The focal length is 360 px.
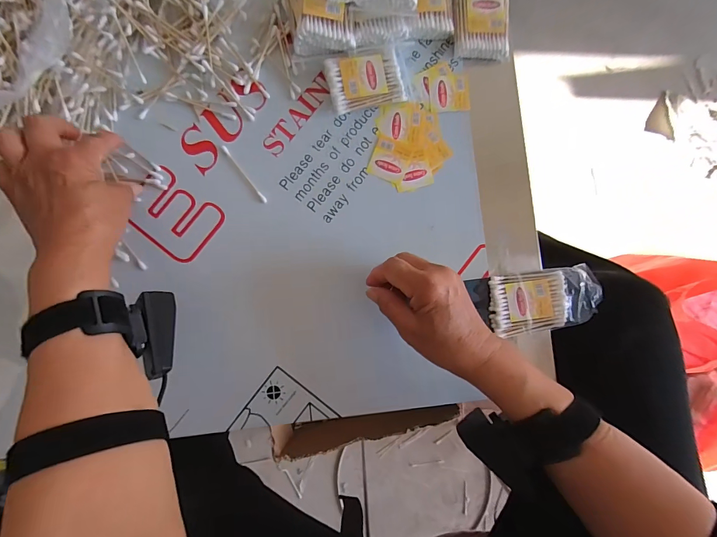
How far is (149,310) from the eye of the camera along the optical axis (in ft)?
0.98

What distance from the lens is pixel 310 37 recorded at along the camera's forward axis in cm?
34.6

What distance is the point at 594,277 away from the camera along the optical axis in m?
0.38

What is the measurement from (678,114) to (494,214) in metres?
0.83

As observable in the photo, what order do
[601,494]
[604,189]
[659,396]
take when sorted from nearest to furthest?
1. [601,494]
2. [659,396]
3. [604,189]

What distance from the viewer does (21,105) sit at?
0.35 metres

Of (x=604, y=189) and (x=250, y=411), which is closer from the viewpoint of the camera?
(x=250, y=411)

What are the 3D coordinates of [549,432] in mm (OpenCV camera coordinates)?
(144, 124, 269)

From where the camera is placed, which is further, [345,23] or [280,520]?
[280,520]

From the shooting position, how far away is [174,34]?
0.36 m

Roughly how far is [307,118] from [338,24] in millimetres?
91

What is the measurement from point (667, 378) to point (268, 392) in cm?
38.8

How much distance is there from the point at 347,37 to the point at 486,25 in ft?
0.48

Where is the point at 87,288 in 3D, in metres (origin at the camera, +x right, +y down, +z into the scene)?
(-0.198, 0.014, 0.262)

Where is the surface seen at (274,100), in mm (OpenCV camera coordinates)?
(-88, -176, 375)

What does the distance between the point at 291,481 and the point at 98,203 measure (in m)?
0.74

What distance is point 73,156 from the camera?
0.934 feet

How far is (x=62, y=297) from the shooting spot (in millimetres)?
249

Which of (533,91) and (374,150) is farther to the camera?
(533,91)

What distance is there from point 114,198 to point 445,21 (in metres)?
0.36

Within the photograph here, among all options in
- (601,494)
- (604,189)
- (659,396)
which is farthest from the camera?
(604,189)

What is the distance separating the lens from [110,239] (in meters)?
0.29

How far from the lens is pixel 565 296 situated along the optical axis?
14.32 inches
